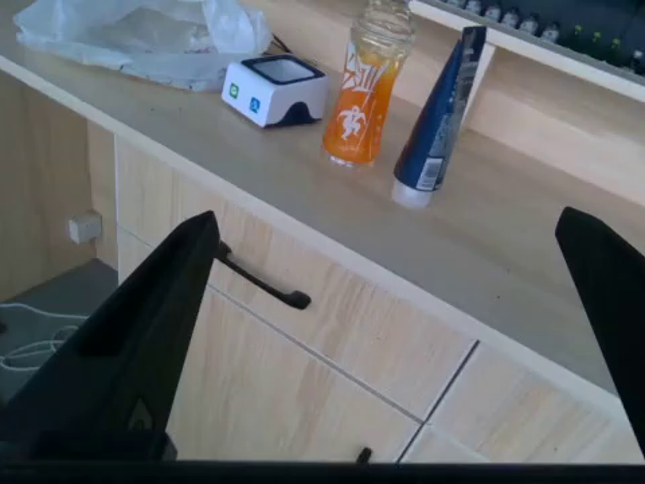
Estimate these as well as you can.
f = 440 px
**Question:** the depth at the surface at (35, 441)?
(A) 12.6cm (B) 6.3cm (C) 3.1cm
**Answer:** (B) 6.3cm

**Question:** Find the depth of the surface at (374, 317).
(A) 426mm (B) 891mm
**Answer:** (A) 426mm

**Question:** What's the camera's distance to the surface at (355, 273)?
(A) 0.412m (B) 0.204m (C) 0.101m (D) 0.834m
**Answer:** (A) 0.412m

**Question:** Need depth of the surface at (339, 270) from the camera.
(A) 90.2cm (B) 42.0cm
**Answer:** (B) 42.0cm

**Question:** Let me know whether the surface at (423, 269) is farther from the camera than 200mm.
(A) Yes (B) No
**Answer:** (A) Yes

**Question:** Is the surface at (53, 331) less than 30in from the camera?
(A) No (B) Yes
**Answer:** (A) No

